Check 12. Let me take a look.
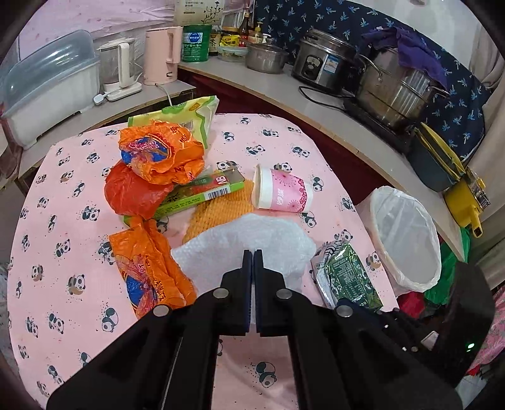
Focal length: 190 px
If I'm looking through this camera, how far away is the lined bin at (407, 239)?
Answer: 39.5 cm
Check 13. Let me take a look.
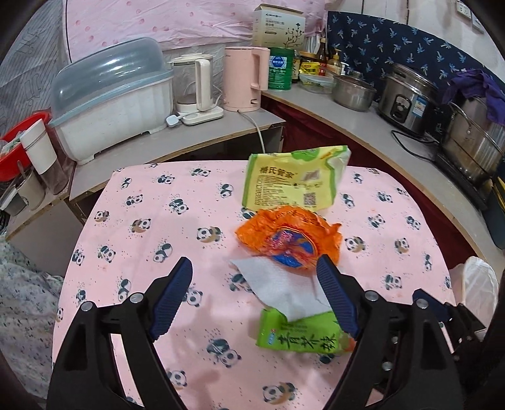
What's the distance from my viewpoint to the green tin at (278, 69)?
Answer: 61.6 cm
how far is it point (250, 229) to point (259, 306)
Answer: 9.9 cm
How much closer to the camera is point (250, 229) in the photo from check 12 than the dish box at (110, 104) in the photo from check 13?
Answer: 19.6 cm
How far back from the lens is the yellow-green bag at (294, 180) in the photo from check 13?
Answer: 28.7 cm
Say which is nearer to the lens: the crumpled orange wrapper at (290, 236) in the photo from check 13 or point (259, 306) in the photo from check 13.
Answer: point (259, 306) in the photo from check 13
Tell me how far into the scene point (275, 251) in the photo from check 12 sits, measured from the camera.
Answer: 15.3 cm
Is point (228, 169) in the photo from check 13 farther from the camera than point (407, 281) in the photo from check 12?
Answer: yes
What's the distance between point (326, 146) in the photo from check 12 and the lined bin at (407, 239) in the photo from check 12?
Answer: 34.8 cm
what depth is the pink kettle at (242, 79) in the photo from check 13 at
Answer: 55.1 cm
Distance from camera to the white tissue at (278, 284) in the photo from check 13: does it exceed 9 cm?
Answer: yes
